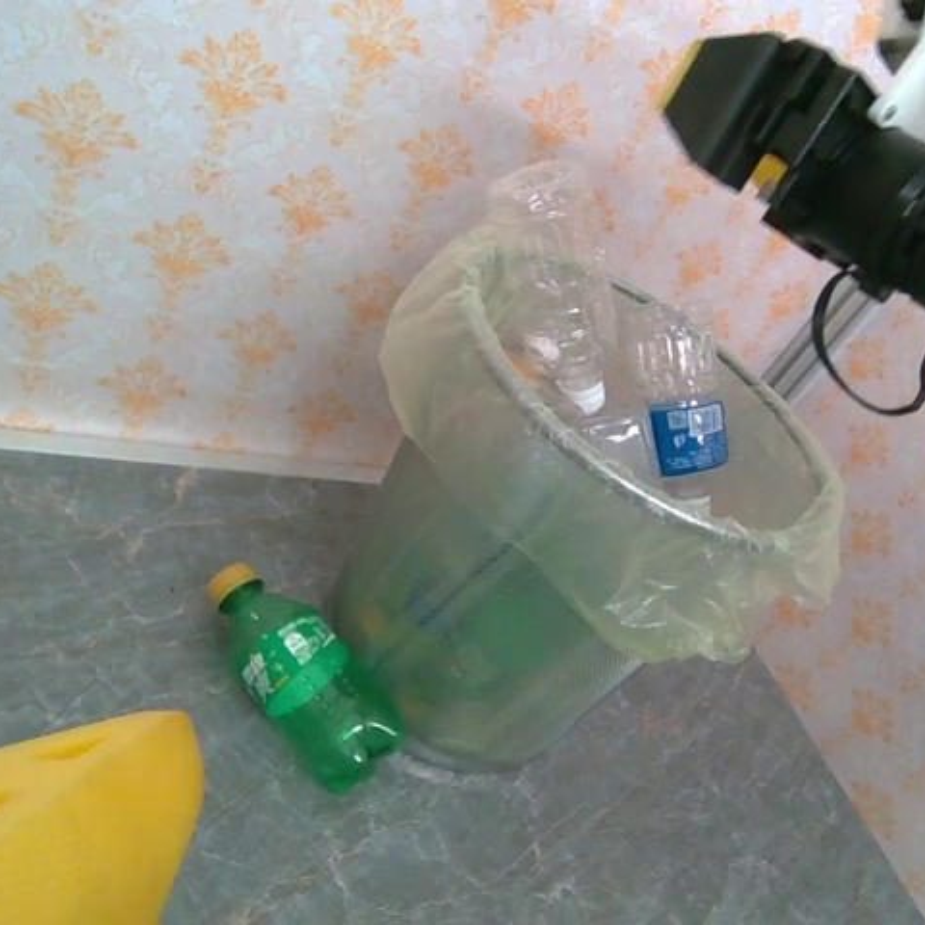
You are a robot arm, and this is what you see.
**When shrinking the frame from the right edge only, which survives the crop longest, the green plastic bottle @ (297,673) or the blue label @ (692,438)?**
The green plastic bottle.

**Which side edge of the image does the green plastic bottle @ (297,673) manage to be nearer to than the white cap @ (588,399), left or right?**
Left.

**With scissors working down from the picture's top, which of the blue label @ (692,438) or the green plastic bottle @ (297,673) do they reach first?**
The blue label.

